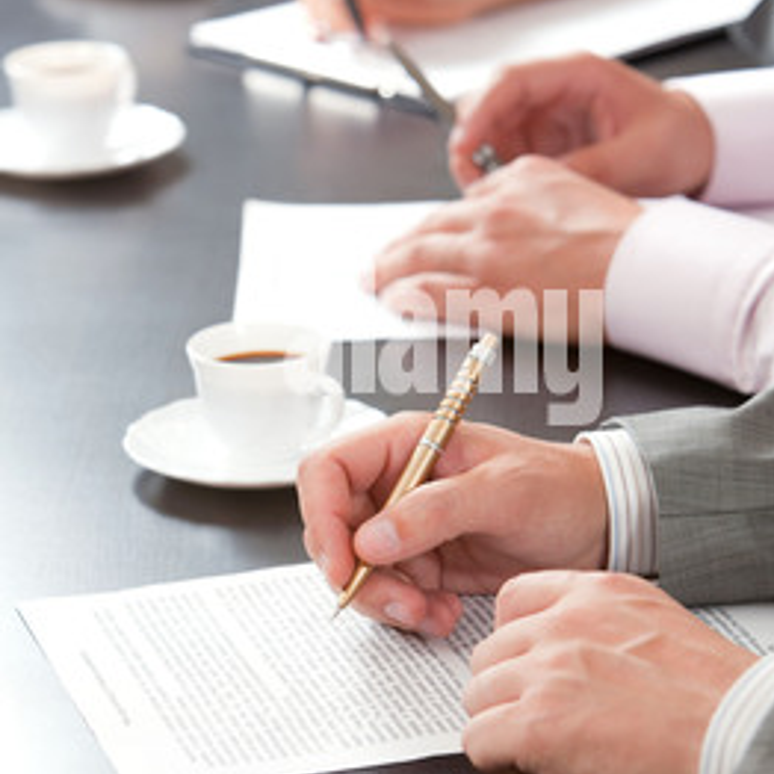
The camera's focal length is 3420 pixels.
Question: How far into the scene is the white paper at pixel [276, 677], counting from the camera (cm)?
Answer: Looks like 137.6 cm.

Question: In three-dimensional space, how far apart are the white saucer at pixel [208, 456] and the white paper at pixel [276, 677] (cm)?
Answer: I get 18.5 cm.

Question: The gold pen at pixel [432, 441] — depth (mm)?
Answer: Estimated at 1435 mm.

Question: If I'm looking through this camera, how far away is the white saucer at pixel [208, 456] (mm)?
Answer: The white saucer at pixel [208, 456] sits about 1535 mm away.

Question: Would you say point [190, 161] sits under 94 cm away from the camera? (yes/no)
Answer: no

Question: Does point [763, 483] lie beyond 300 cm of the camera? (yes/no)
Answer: no

